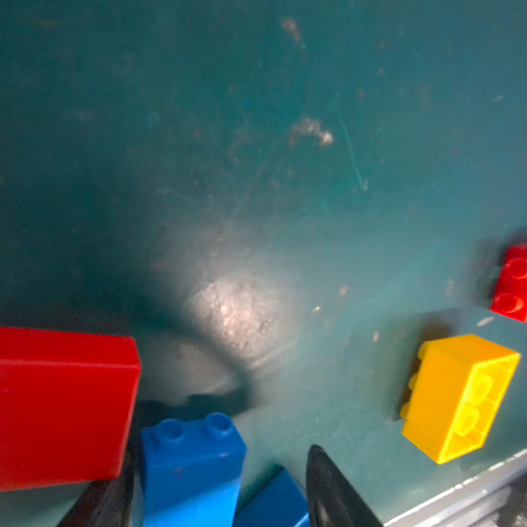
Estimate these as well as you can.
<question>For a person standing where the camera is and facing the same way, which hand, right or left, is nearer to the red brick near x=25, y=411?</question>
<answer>Left.</answer>
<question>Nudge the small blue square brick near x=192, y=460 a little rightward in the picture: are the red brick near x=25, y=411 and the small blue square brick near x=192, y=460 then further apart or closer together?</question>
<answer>Further apart.</answer>
